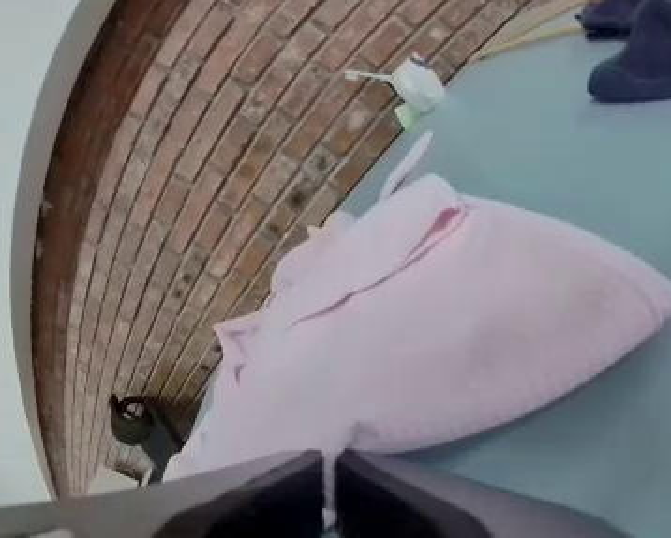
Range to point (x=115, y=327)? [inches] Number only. 29.8
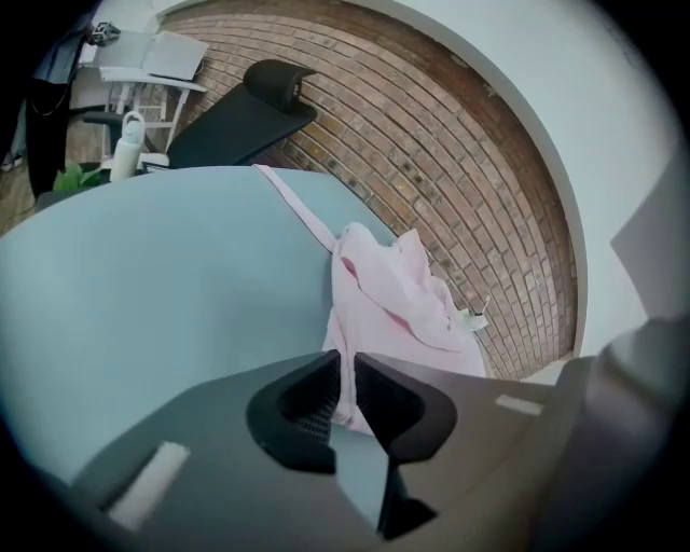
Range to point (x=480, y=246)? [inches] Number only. 21.5
